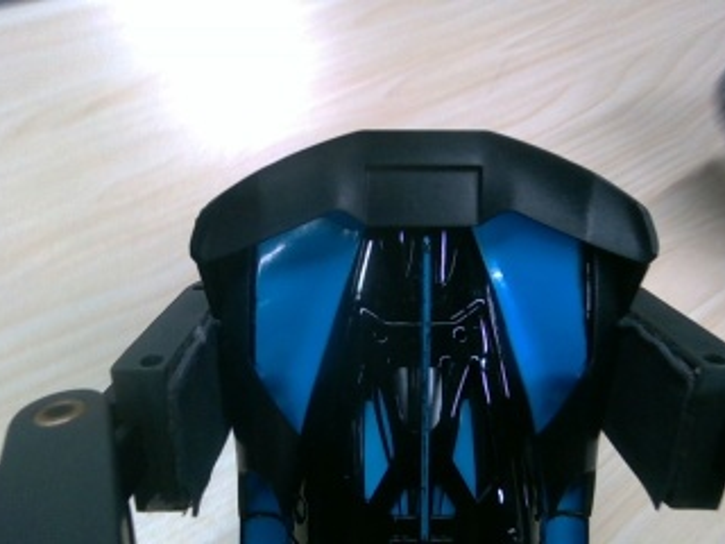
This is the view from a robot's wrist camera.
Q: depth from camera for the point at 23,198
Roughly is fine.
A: 226 mm
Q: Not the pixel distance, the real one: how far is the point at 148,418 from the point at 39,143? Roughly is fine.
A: 237 mm
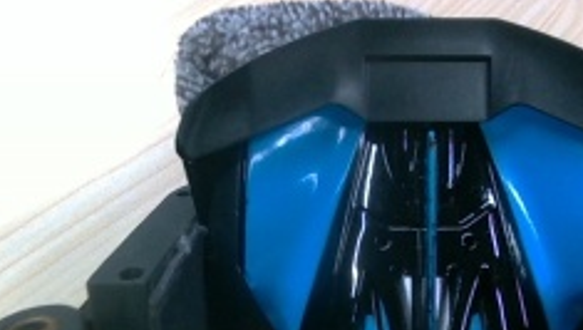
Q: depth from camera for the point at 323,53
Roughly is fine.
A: 72 mm
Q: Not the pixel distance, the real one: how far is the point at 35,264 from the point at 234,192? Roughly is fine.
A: 189 mm
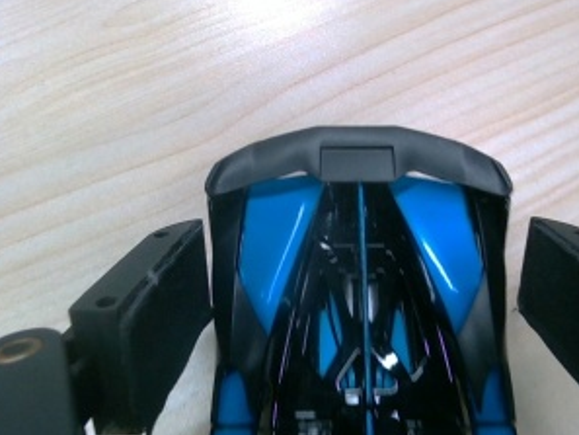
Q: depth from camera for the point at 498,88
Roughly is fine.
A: 142 mm
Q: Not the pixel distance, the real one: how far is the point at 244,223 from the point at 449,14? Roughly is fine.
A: 127 mm
